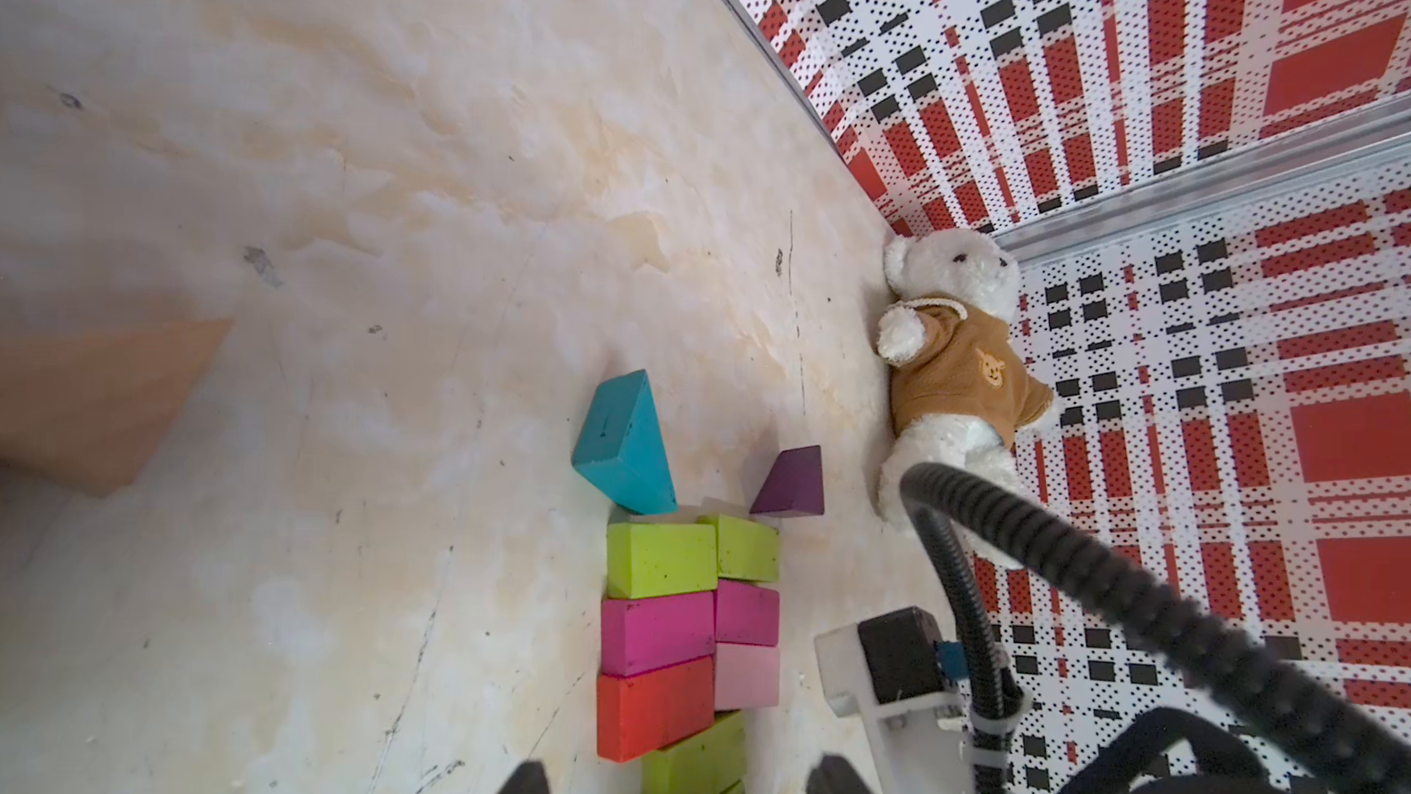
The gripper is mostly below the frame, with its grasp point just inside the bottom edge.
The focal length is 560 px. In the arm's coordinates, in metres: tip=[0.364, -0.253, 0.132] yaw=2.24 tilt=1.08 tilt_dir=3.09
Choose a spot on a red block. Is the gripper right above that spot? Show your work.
Red block: at (656, 708)
Going straight down, the gripper lands at: (372, 721)
Error right in the image ≈ 0.109 m
Error up in the image ≈ -0.006 m (as if seen from straight overhead; perspective puts the point's pixel above the landing spot)
Image right, in the arm's axes = (cos(yaw), sin(yaw)) = (cos(2.24), sin(2.24)) = (-0.620, 0.784)
Image up, in the arm's axes = (-sin(yaw), cos(yaw)) = (-0.784, -0.620)
Move = error right × image right + error up × image up = 0.109 × (-0.620, 0.784) + (-0.006) × (-0.784, -0.620) = (-0.063, 0.089) m
Target = tip + move = (0.364, -0.253) + (-0.063, 0.089) = (0.301, -0.164) m
Distance to move = √((-0.063)² + 0.089²) = 0.109 m
Lined up (within 0.02 m)? 0.109 ≥ 0.02, so no
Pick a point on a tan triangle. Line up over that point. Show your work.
Tan triangle: at (67, 405)
Going straight down, the gripper lands at: (372, 721)
Error right in the image ≈ -0.076 m
Error up in the image ≈ 0.063 m
Image right, in the arm's axes = (cos(yaw), sin(yaw)) = (cos(2.24), sin(2.24)) = (-0.620, 0.784)
Image up, in the arm's axes = (-sin(yaw), cos(yaw)) = (-0.784, -0.620)
Move = error right × image right + error up × image up = -0.076 × (-0.620, 0.784) + 0.063 × (-0.784, -0.620) = (-0.002, -0.099) m
Target = tip + move = (0.364, -0.253) + (-0.002, -0.099) = (0.362, -0.352) m
Distance to move = √((-0.002)² + (-0.099)²) = 0.099 m
Lined up already (within 0.02 m)? 0.099 ≥ 0.02, so no
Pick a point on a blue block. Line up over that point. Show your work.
Blue block: at (617, 458)
Going straight down, the gripper lands at: (372, 721)
Error right in the image ≈ 0.066 m
Error up in the image ≈ 0.085 m
Image right, in the arm's axes = (cos(yaw), sin(yaw)) = (cos(2.24), sin(2.24)) = (-0.620, 0.784)
Image up, in the arm's axes = (-sin(yaw), cos(yaw)) = (-0.784, -0.620)
Move = error right × image right + error up × image up = 0.066 × (-0.620, 0.784) + 0.085 × (-0.784, -0.620) = (-0.108, -0.001) m
Target = tip + move = (0.364, -0.253) + (-0.108, -0.001) = (0.256, -0.254) m
Distance to move = √((-0.108)² + (-0.001)²) = 0.108 m
Lined up already (within 0.02 m)? 0.108 ≥ 0.02, so no
